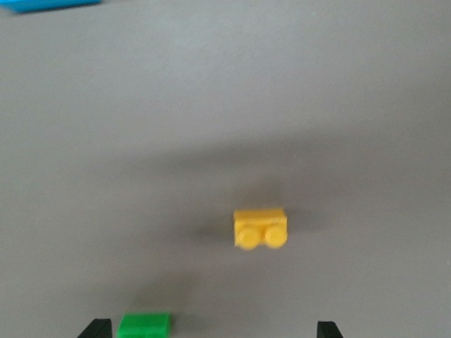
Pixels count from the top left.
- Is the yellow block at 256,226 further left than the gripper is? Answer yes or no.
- No.
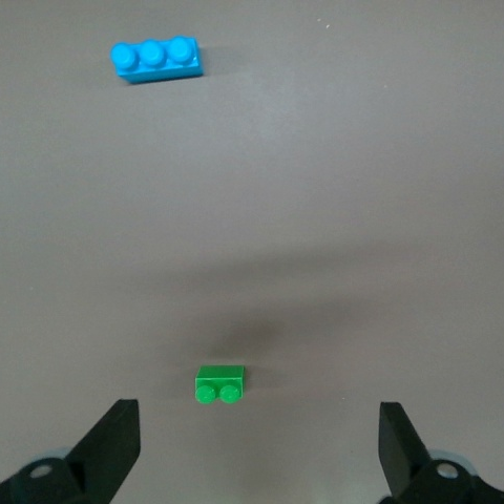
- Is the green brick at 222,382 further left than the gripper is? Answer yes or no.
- Yes.
